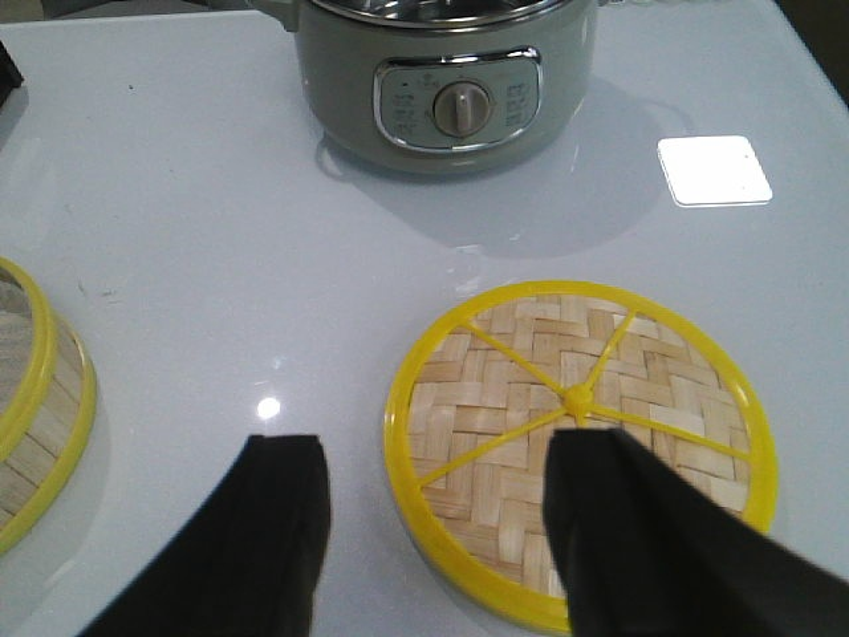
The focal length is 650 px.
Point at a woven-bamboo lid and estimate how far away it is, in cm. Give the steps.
Pixel: (532, 358)
Opposite edges: (406, 523), (728, 357)
Span in the image = sqrt((728 - 406)**2 + (523 - 357)**2) = 362 px
Physical span ~ 21.9 cm
Depth = focal length * physical span / span in the image = 650 * 21.9 / 362 = 39.3 cm
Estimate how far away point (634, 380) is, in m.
0.379
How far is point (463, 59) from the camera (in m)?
0.436
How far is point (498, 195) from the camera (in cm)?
52.8
